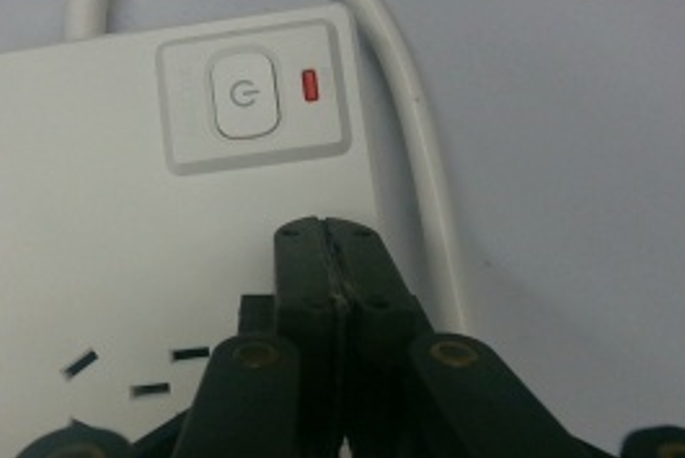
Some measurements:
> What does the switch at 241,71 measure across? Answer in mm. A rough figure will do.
13
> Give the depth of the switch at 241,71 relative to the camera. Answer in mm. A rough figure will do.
115
